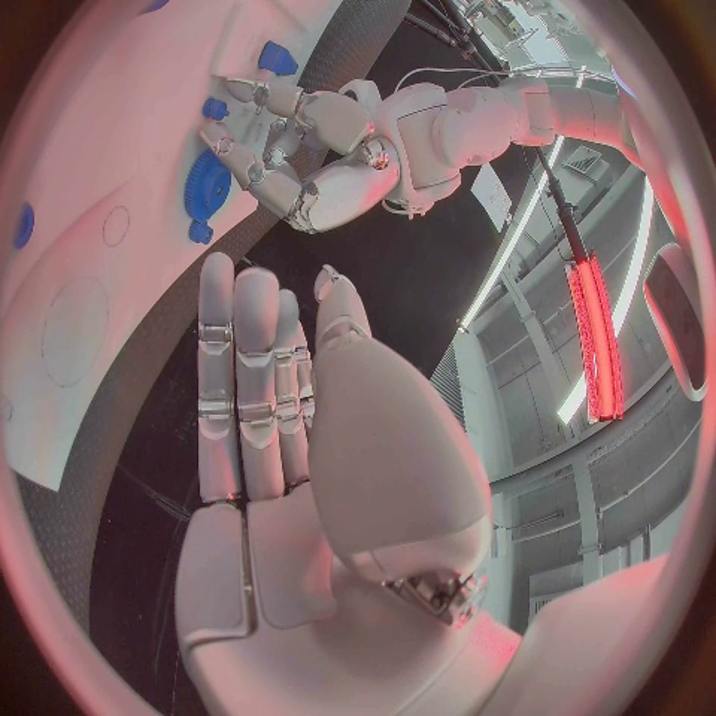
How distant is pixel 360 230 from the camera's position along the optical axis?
0.881 meters

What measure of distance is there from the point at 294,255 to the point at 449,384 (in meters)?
1.533

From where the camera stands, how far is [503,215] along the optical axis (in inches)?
33.75

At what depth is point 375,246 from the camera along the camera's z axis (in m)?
0.910

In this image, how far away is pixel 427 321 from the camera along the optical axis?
1.062m

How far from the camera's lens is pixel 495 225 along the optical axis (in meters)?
0.880

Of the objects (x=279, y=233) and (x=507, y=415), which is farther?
(x=507, y=415)

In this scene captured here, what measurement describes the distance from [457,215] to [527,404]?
2225mm

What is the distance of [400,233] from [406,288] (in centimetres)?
22.6

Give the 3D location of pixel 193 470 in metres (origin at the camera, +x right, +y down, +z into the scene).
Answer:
(-0.542, 0.311, 0.526)

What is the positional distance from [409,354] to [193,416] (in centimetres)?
106.2

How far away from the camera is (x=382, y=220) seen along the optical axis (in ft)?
2.833

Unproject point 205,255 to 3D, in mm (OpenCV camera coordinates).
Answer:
(-190, -106, 210)

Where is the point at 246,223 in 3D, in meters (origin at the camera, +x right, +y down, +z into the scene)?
(-0.182, -0.187, 0.295)

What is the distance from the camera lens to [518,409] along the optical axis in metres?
2.024

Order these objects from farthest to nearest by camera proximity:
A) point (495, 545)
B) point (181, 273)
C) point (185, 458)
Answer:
point (495, 545) → point (185, 458) → point (181, 273)

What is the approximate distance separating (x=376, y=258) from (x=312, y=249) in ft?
1.014

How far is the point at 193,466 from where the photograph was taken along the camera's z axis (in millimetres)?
530

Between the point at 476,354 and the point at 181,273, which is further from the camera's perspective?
the point at 476,354

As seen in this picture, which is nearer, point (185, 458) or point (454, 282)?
point (185, 458)

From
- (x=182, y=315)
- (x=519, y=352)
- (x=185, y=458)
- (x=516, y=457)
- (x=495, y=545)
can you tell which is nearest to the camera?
(x=182, y=315)

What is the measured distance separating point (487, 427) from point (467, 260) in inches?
60.95

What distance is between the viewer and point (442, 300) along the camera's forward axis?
1023 mm
